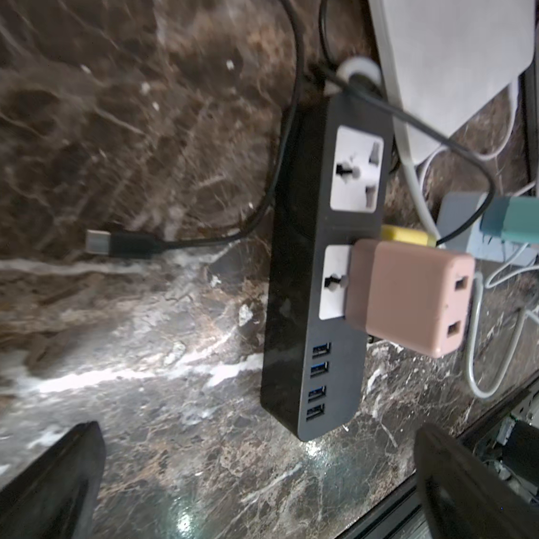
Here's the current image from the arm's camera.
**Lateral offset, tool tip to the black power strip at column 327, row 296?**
3.4 cm right.

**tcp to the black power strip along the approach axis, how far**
6.5 cm.

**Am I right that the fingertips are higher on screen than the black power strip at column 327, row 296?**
No.

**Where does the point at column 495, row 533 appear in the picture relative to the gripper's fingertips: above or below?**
Below.

